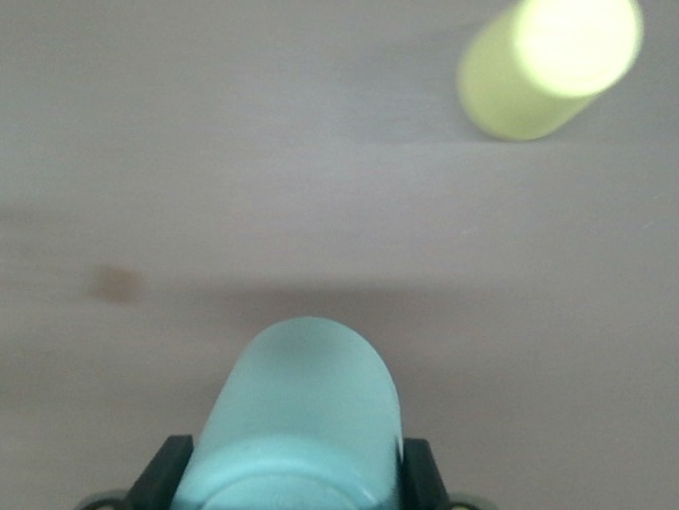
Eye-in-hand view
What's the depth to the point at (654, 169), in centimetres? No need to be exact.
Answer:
33 cm
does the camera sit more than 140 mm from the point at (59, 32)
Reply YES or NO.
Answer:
YES
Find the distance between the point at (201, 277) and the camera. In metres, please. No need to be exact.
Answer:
0.34 m
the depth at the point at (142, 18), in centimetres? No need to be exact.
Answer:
33 cm
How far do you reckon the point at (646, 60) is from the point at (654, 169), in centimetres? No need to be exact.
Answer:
7 cm
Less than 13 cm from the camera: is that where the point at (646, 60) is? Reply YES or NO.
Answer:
NO
